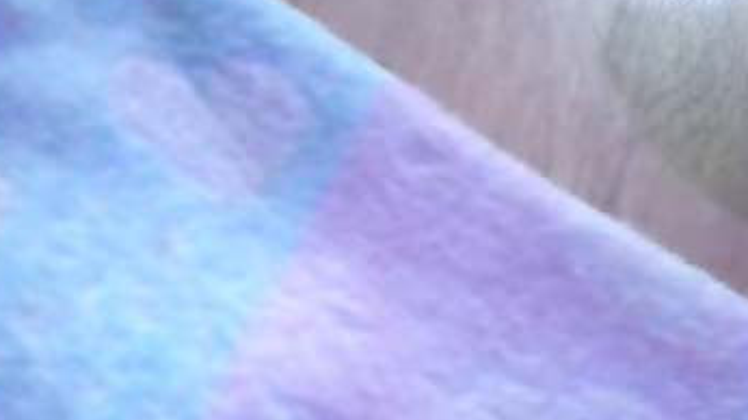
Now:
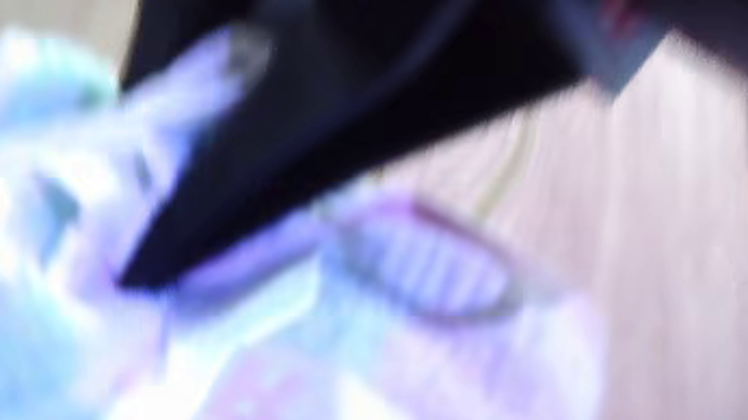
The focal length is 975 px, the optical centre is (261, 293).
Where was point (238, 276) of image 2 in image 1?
moved
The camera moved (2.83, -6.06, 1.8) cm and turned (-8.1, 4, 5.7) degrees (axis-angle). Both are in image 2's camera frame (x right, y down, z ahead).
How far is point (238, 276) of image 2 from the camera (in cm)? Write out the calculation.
In image 1: it moved, so can't triangulate
Estimated depth ~ 15.1 cm
